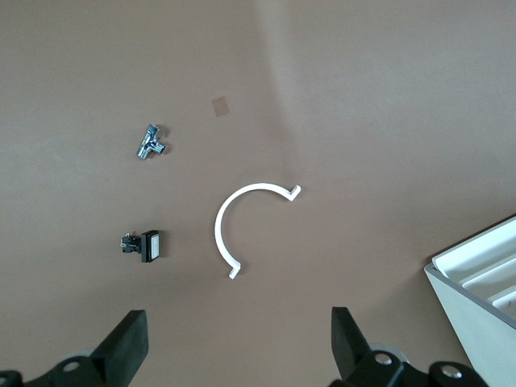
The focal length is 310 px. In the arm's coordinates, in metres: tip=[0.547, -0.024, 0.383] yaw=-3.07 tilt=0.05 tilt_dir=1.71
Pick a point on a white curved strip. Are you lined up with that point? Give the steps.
White curved strip: at (289, 195)
Spot straight below the gripper: (254, 202)
Error right in the picture ≈ 0.060 m
Error up in the picture ≈ 0.013 m
Picture right, in the arm's axes = (cos(yaw), sin(yaw)) = (cos(-3.07), sin(-3.07)) = (-0.997, -0.072)
Picture up, in the arm's axes = (-sin(yaw), cos(yaw)) = (0.072, -0.997)
Move = error right × picture right + error up × picture up = 0.060 × (-0.997, -0.072) + 0.013 × (0.072, -0.997) = (-0.059, -0.017) m
New position = tip + move = (0.547, -0.024) + (-0.059, -0.017) = (0.488, -0.041) m
Distance to move = √((-0.059)² + (-0.017)²) = 0.061 m
Lined up (within 0.02 m)? 0.061 ≥ 0.02, so no
